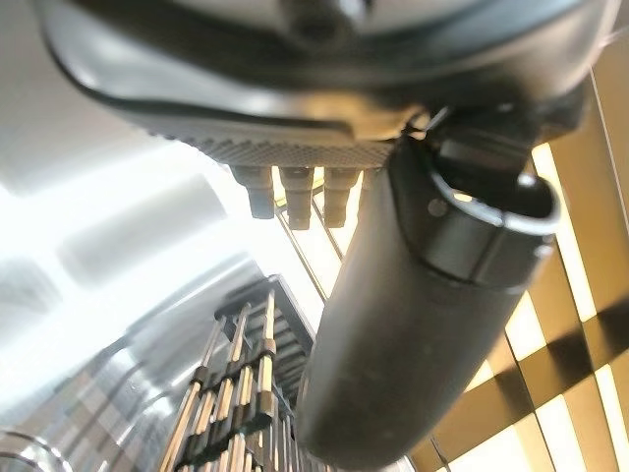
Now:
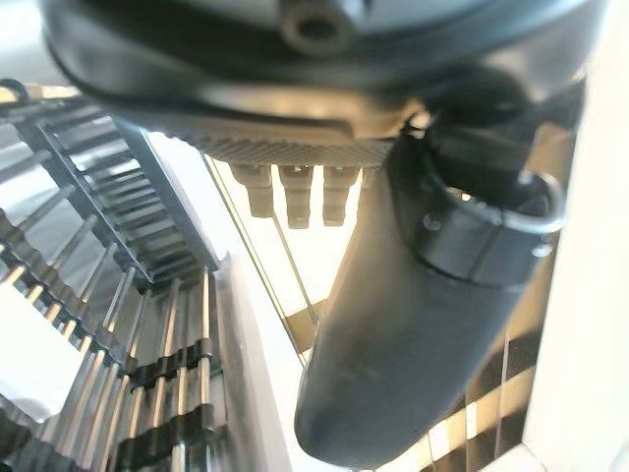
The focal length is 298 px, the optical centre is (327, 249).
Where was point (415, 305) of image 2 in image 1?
on the gripper
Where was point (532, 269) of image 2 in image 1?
on the gripper
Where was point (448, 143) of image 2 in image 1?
on the gripper
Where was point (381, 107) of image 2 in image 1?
on the gripper
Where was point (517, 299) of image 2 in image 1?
on the gripper
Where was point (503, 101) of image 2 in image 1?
on the gripper
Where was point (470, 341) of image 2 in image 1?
on the gripper
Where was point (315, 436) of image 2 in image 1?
on the gripper
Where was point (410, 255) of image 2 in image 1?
on the gripper
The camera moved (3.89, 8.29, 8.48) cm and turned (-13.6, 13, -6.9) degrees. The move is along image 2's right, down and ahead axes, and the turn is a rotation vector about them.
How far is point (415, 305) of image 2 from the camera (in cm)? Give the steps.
Same point in image 1: it moves with the camera, so can't triangulate
Depth by eye ≈ 6.5 cm
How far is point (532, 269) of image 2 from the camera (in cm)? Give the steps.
Same point in image 1: it moves with the camera, so can't triangulate
Depth by eye ≈ 6.0 cm
